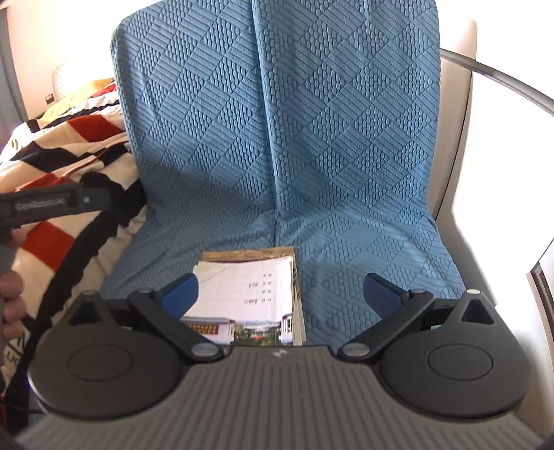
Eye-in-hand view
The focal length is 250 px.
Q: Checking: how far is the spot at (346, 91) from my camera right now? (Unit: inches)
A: From the viewpoint of this photo, the spot at (346, 91) is 16.7in away.
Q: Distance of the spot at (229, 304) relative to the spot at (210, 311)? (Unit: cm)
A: Measured point to point, the spot at (210, 311) and the spot at (229, 304) are 3.1cm apart.
